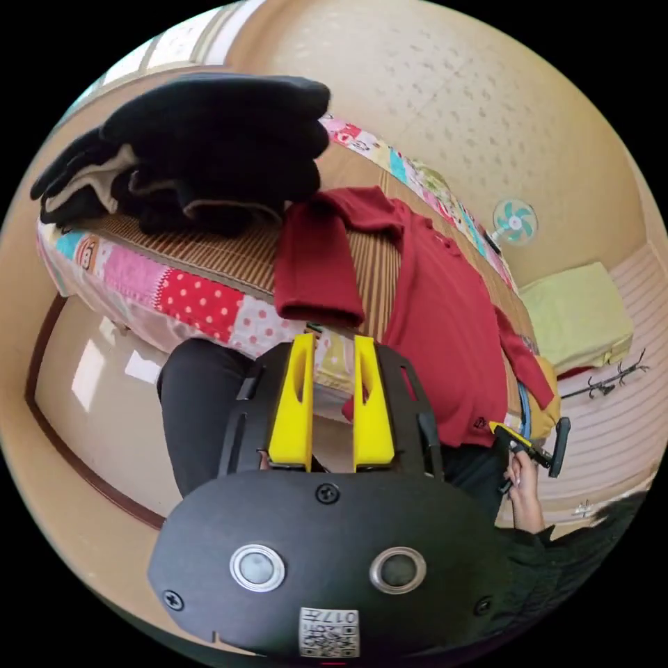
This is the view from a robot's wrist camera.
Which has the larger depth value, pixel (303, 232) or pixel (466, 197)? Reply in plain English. I think pixel (466, 197).
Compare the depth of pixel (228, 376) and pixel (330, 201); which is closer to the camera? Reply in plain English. It's pixel (228, 376).
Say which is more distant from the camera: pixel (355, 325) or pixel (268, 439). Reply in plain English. Pixel (355, 325).
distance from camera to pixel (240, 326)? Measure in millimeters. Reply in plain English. Depth: 222 millimetres.
